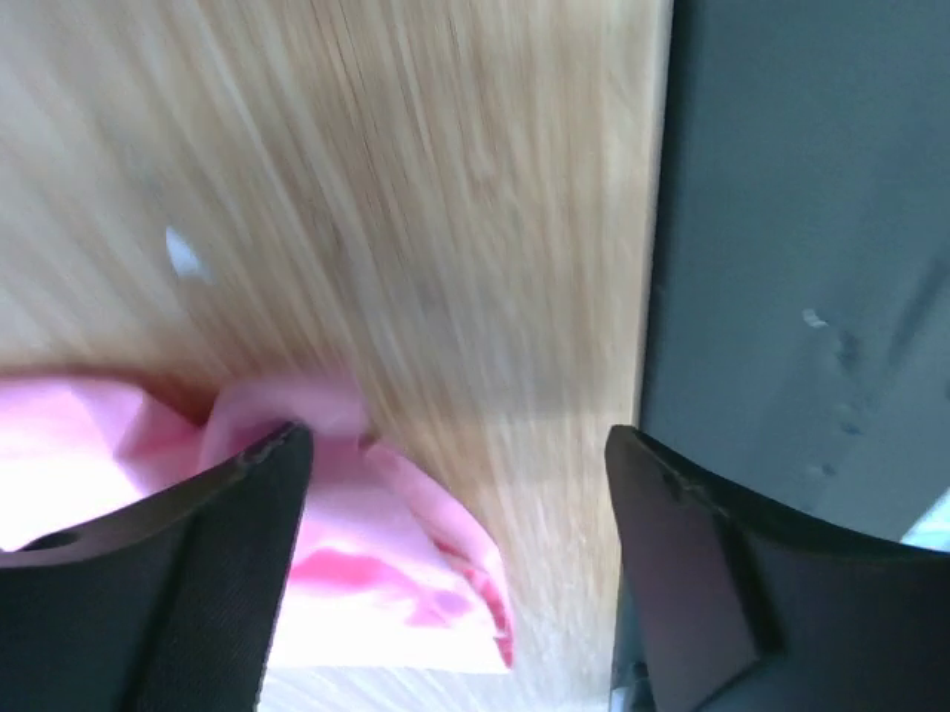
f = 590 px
<question>how much left or right till im lined up with the pink cloth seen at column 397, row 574
I need it in mm.</question>
<answer>left 25</answer>
<question>Depth reading at the pink cloth (mm)? Digits only.</question>
<answer>208</answer>
